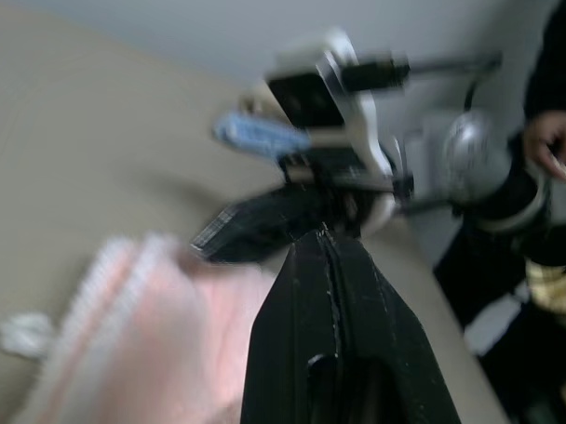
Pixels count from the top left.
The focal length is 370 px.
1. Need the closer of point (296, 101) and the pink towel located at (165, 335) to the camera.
the pink towel located at (165, 335)
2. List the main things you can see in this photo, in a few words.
Pink towel, robot gripper, blue item, table, person's hand
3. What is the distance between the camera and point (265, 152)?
45.3 cm
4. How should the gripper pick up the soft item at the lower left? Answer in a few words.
Pinch a raised fold and lift
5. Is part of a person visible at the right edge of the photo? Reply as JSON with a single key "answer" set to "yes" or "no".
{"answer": "yes"}
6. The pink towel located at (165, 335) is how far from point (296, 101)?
13.8 cm
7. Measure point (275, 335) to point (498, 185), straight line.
27.9 cm
